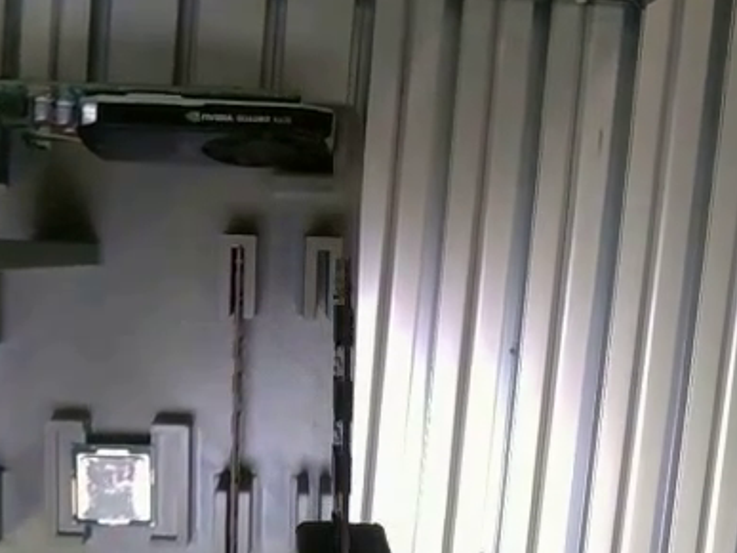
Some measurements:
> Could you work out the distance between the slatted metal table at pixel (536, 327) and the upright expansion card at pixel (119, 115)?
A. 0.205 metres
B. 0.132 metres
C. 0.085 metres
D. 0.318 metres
A
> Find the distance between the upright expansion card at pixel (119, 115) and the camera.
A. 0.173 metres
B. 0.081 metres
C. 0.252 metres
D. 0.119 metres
C
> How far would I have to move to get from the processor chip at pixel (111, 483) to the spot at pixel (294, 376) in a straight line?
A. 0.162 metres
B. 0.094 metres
B
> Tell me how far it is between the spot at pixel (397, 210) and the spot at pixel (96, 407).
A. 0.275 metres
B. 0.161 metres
B
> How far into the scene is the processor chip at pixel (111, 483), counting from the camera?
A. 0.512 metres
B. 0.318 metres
B
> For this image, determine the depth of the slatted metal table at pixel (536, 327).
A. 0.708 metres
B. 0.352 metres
B
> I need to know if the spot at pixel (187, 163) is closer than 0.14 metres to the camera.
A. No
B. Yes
A
